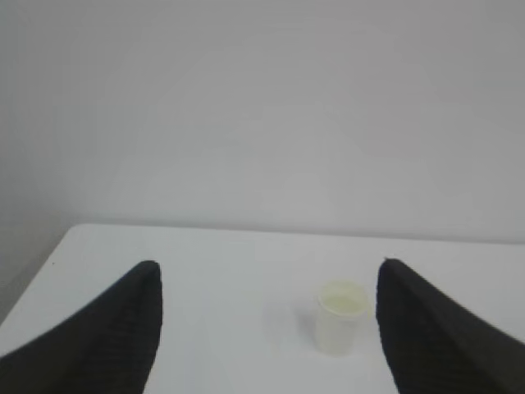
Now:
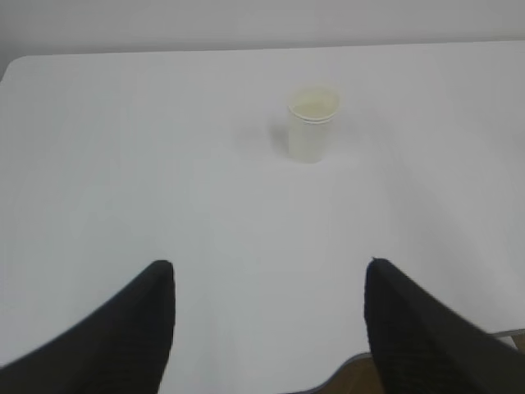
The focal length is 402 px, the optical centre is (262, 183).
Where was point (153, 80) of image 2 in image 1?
[194, 253]
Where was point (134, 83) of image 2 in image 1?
[176, 254]
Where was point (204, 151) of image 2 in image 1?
[232, 331]
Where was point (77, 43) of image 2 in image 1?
[133, 213]
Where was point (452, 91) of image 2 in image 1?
[478, 294]
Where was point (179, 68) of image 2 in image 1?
[218, 244]
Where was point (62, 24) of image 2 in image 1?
[125, 197]
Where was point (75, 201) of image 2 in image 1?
hidden
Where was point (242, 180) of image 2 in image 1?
[266, 369]
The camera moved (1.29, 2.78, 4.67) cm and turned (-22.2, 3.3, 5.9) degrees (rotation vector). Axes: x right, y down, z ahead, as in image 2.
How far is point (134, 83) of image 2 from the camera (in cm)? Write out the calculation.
Match in image 1: (176, 254)
Lens distortion: small
Corrected for the turn = (176, 254) rotated by (22.2, -3.3, -5.9) degrees = (151, 106)
Disparity in y = 106 − 83 = 23 px
Pixels from centre = 106 − 183 = -77 px
Depth = (focal length × move down − pixels from centre × move ahead) / disparity = (402 × 2.78 − (-77) × 4.67) / 23 = (1117.56 − (-359.59)) / 23 = 1477.15 / 23 = 64.2 cm
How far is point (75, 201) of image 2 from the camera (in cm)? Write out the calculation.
Match in image 1: hidden, so can't triangulate
Estimated depth ≈ 49.4 cm
